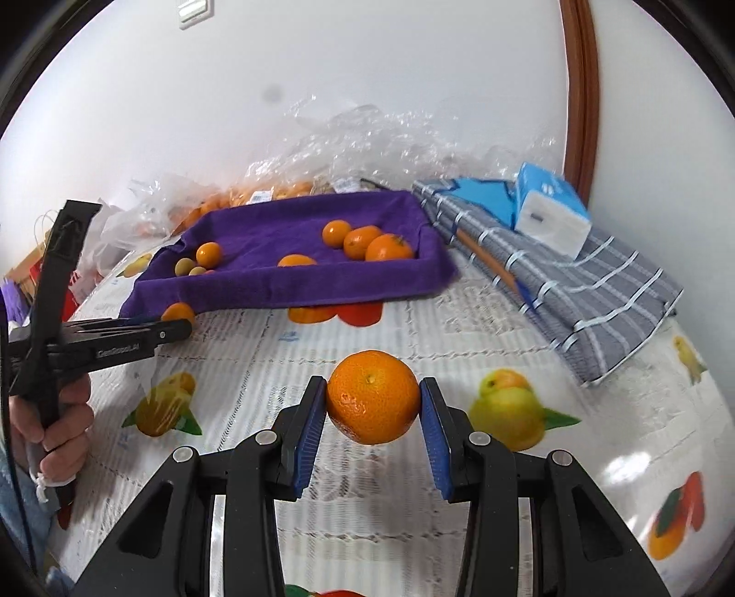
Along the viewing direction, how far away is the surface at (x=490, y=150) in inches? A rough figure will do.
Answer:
18 inches
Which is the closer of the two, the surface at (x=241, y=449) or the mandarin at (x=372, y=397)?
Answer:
the surface at (x=241, y=449)
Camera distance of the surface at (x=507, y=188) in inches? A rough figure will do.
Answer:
15 inches
